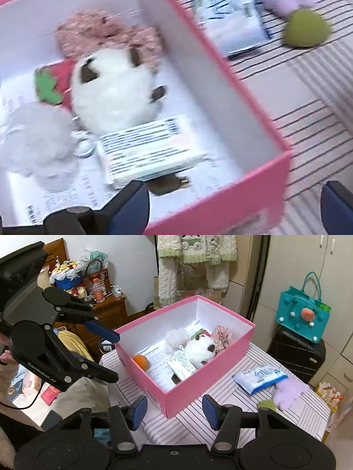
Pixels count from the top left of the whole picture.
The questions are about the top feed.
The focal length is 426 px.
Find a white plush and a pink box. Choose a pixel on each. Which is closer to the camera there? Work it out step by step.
White plush: pixel (113, 92), depth ≈ 33.1 cm
Pink box: pixel (261, 189), depth ≈ 24.3 cm
Comparison: 24.3 < 33.1
Closer to the camera: pink box
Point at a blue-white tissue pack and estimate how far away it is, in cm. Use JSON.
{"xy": [232, 13], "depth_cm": 43.6}
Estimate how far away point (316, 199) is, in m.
0.329
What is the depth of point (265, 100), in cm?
40.0
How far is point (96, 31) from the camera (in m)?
0.397
